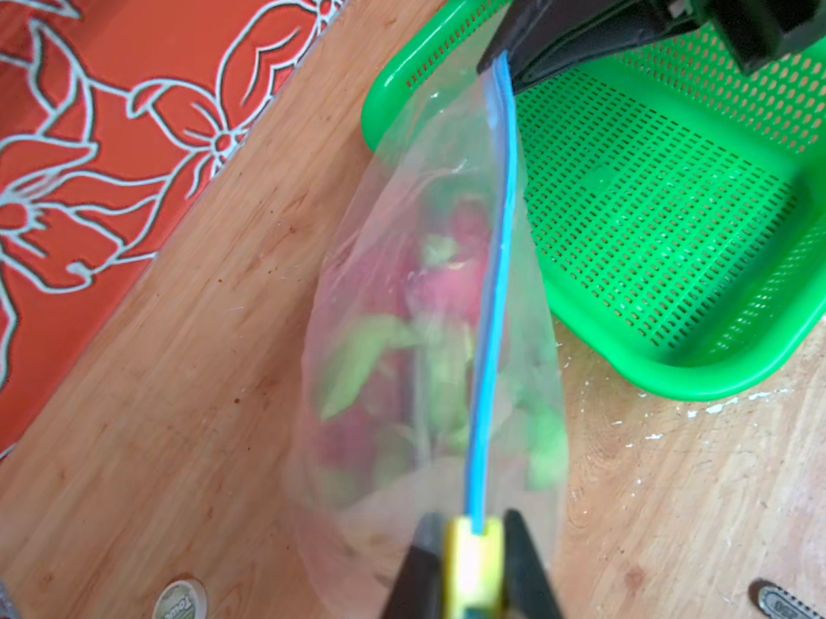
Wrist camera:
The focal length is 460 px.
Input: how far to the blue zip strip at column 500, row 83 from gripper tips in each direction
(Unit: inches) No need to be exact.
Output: Shift 0 in right, 3 in up and 4 in forward.
